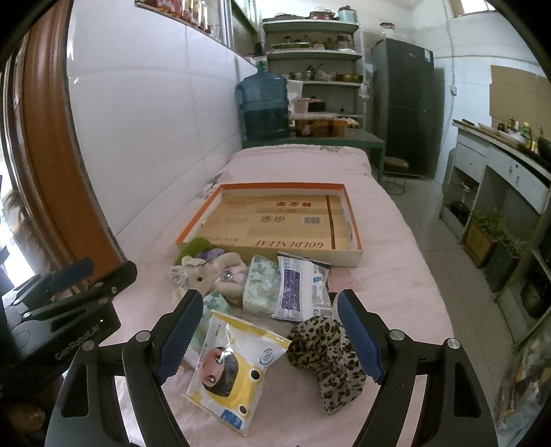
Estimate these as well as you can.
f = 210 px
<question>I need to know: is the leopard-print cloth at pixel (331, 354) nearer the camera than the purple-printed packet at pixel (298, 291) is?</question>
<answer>yes</answer>
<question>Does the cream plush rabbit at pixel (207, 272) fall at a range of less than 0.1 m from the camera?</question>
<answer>no</answer>
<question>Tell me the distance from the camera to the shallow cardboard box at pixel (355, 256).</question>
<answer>The camera is 0.285 m from the shallow cardboard box at pixel (355, 256).</answer>
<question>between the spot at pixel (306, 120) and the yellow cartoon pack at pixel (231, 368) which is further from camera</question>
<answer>The spot at pixel (306, 120).</answer>
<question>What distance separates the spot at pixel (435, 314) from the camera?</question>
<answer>0.206 m.</answer>
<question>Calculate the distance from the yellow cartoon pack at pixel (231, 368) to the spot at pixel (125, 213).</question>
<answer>~0.327 m</answer>
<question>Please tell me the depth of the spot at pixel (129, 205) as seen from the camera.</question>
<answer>Around 0.333 m.</answer>
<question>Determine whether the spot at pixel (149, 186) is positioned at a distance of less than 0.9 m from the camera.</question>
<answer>yes</answer>
